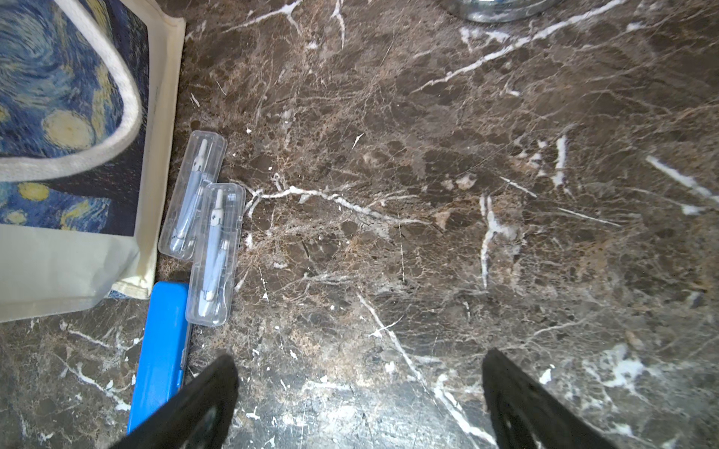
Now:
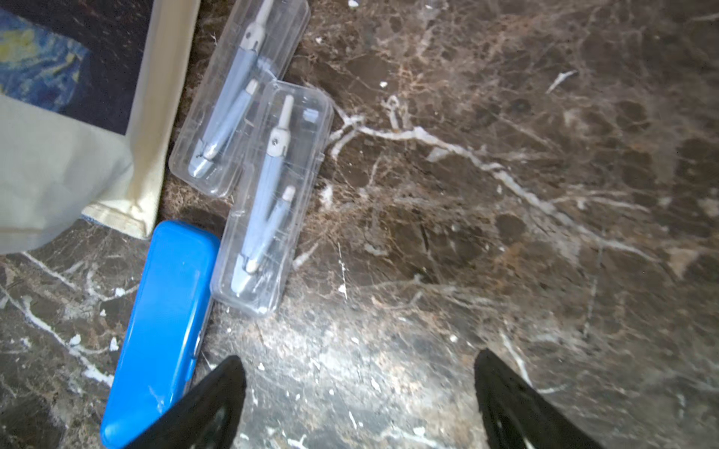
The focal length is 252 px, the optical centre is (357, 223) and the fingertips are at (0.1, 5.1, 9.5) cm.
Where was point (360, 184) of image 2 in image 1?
[266, 228]
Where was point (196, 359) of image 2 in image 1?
[183, 370]
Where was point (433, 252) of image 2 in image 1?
[311, 256]
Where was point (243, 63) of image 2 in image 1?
[194, 179]
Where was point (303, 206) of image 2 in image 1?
[236, 251]
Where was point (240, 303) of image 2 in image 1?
[204, 320]
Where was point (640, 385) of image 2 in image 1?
[441, 303]
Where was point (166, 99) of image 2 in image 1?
[156, 210]
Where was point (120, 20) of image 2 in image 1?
[125, 181]
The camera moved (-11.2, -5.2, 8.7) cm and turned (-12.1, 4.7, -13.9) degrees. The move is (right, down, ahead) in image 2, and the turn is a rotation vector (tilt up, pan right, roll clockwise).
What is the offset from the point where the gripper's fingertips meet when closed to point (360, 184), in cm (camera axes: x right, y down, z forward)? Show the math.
Match in image 1: (266, 228)
Lens distortion: small
Corrected for the turn = (266, 228) rotated by (12.1, -4.7, 13.9) degrees = (247, 148)
Shift in x = 247 − 360 = -113 px
Pixels from centre = 247 − 357 = -110 px
Depth = (focal length × move right − pixels from centre × move ahead) / shift = (252 × (-11.2) − (-110) × 8.7) / (-113) = (-2822.4 − (-957)) / (-113) = -1865.4 / (-113) = 16.5 cm
Right of the camera ≈ 0.2 cm
Down from the camera ≈ -2.4 cm
From the fingertips = (right, down, depth) − fingertips = (0.2, -2.4, 16.5) − (0.1, 5.1, 9.5) = (0.1, -7.5, 7.0) cm
If I closed now, would that point be between the fingertips? no
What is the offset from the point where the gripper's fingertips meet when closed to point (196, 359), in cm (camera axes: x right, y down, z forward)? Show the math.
Match in image 1: (183, 370)
Lens distortion: small
Corrected for the turn = (183, 370) rotated by (12.1, -4.7, 13.9) degrees = (142, 267)
Shift in y = 267 − 359 = -92 px
Pixels from centre = 267 − 223 = 44 px
Depth = (focal length × move down − pixels from centre × move ahead) / shift = (252 × (-5.2) − 44 × 8.7) / (-92) = (-1310.4 − 382.8) / (-92) = -1693.2 / (-92) = 18.4 cm
Right of the camera ≈ -11.9 cm
Down from the camera ≈ 9.3 cm
From the fingertips = (right, down, depth) − fingertips = (-11.9, 9.3, 18.4) − (0.1, 5.1, 9.5) = (-12.0, 4.2, 8.9) cm
If I closed now, would that point be between the fingertips? no
